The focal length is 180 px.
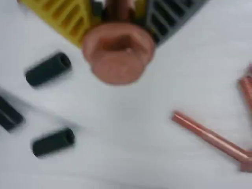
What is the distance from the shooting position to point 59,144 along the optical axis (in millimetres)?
243

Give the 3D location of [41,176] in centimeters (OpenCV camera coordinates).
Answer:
(-10.9, 11.4, 24.3)

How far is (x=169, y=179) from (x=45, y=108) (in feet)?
0.696

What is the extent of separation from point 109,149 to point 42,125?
0.357ft

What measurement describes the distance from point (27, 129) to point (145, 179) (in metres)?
0.186

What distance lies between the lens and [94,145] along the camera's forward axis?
0.870 feet

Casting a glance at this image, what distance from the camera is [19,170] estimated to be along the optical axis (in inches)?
9.61

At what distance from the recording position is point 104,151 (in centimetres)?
26.3

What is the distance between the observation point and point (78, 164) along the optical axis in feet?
0.831

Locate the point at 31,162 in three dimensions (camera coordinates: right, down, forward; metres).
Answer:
(-0.125, 0.097, 0.249)

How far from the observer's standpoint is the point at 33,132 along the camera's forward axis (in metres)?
0.265

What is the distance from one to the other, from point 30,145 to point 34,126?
29 millimetres

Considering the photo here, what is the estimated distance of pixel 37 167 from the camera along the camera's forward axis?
24.7 cm

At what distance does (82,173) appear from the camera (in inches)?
9.80

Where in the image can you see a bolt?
(118, 53)
